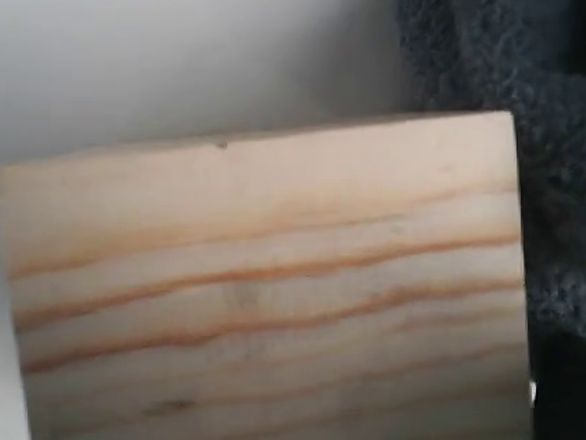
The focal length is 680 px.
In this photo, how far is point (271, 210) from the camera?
10.2cm

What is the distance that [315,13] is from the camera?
176mm

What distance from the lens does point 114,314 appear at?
0.101m

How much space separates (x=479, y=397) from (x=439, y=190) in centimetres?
3.3

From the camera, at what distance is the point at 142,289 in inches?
3.97

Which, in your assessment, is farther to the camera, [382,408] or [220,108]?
[220,108]

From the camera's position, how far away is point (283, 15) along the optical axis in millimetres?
175

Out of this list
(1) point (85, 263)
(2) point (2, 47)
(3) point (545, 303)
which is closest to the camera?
(1) point (85, 263)

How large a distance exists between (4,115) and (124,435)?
0.105 meters

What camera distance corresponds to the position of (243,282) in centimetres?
10.3

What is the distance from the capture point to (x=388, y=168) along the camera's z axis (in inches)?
4.07

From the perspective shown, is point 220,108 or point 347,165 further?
point 220,108

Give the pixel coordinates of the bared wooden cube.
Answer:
(263,337)

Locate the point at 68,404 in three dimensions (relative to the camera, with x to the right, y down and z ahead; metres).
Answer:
(-0.034, 0.028, 0.102)

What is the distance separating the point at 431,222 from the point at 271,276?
0.025m

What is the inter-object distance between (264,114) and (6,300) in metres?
0.086

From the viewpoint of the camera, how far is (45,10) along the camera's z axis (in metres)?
0.171

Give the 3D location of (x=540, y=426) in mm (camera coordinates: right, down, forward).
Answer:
(42, 36, 121)
